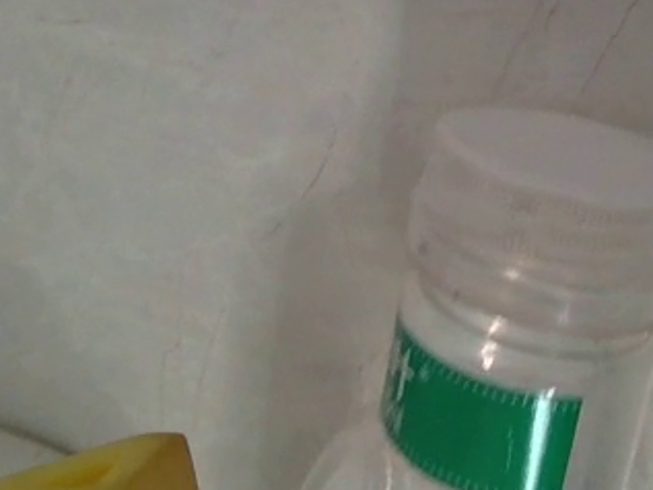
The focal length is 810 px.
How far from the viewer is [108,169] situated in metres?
0.192

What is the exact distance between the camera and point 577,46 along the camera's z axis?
122 millimetres

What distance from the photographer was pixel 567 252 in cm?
9.8

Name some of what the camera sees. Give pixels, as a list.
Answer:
- clear bottle (513, 353)

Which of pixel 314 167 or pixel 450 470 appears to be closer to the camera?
pixel 450 470

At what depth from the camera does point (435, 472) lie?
4.57 inches

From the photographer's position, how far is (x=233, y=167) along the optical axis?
0.564ft

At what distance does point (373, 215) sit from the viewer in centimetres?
15.7

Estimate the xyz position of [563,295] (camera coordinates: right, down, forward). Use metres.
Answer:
(0.030, 0.006, 0.099)

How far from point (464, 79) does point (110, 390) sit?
0.138 metres

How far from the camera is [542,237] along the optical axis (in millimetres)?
99

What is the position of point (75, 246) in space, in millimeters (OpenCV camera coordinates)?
(-61, 0, 210)

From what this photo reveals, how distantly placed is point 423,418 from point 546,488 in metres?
0.019

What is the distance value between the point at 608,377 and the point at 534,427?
12mm

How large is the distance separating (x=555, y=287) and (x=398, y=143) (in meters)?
0.056

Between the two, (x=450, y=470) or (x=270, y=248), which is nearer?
(x=450, y=470)

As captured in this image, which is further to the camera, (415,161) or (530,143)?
(415,161)

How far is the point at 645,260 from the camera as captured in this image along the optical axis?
96 millimetres
